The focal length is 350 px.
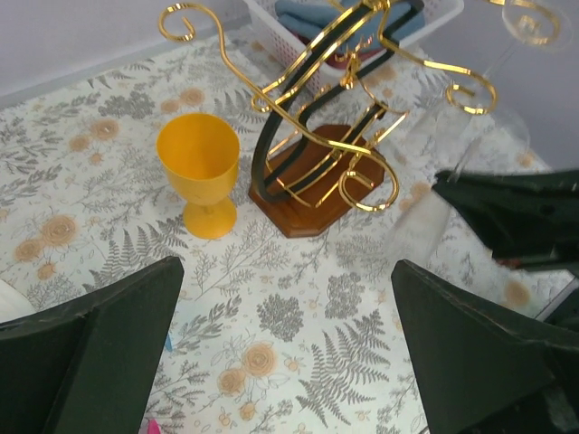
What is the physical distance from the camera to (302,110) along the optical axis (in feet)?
1.139

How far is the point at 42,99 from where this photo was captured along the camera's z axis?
1.781 ft

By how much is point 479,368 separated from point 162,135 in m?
0.347

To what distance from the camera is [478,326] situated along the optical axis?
81 millimetres

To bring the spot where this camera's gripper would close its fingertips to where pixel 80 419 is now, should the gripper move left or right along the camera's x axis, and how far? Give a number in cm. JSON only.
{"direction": "left", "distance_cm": 4.5}

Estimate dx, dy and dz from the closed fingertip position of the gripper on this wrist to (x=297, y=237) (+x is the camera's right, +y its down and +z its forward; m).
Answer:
(0.012, 0.003, 0.353)

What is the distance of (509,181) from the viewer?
26.4 cm

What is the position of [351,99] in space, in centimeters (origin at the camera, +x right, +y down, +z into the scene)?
(10.8, -21.9, 62.9)

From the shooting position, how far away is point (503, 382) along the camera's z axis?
0.236 feet

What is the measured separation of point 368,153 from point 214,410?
33.5cm

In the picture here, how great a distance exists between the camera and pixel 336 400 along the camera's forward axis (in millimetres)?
422

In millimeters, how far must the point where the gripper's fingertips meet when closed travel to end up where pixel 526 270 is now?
234

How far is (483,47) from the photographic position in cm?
66.9

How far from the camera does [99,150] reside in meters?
0.520

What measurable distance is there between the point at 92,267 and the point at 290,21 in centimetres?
48.5

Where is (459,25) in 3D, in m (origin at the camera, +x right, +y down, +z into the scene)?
(0.330, -0.386, 0.684)

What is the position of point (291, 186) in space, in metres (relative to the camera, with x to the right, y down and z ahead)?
(0.000, -0.049, 0.491)

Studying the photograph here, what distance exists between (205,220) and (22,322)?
41.8 cm

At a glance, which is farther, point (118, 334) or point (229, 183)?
point (229, 183)

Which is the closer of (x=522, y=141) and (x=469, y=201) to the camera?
(x=469, y=201)

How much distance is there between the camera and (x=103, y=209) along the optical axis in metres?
0.483

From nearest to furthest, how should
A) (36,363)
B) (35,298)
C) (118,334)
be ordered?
(36,363) → (118,334) → (35,298)

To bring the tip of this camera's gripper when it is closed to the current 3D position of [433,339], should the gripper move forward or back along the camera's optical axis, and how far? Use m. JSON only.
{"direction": "back", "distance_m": 0.043}

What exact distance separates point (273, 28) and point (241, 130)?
161 mm

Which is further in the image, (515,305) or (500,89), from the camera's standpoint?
(500,89)

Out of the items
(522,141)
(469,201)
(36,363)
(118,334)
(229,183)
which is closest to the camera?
(36,363)

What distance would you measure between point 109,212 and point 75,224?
0.044m
